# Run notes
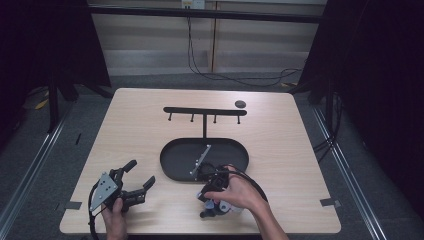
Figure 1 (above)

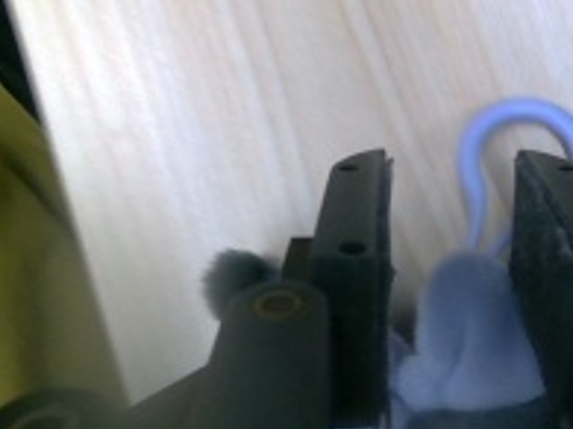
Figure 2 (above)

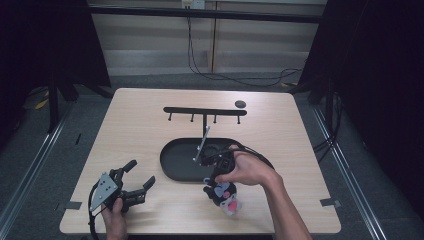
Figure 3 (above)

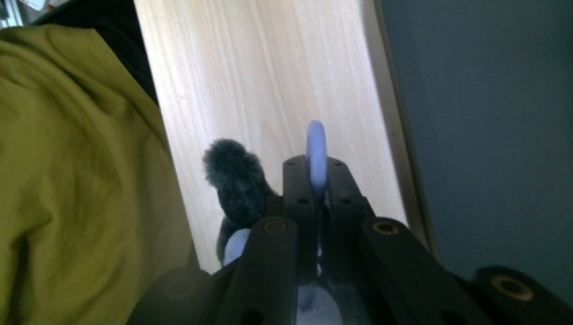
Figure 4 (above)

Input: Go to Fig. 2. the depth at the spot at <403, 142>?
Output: 0.137 m.
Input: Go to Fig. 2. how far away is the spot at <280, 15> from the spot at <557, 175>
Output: 0.083 m.
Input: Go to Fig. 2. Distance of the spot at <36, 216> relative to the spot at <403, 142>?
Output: 0.153 m.
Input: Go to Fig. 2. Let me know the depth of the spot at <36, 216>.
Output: 0.241 m.
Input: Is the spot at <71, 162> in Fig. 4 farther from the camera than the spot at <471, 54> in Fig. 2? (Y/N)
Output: Y.
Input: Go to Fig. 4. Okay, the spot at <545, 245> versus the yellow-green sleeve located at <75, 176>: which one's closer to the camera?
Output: The spot at <545, 245>.
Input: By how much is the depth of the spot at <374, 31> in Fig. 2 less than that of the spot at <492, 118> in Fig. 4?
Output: 0.028 m.
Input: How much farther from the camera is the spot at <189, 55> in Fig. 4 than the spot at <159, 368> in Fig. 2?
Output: 0.035 m.
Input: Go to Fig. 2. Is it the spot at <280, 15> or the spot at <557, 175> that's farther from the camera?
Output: The spot at <280, 15>.
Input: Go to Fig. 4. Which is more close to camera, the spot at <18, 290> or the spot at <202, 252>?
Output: The spot at <202, 252>.
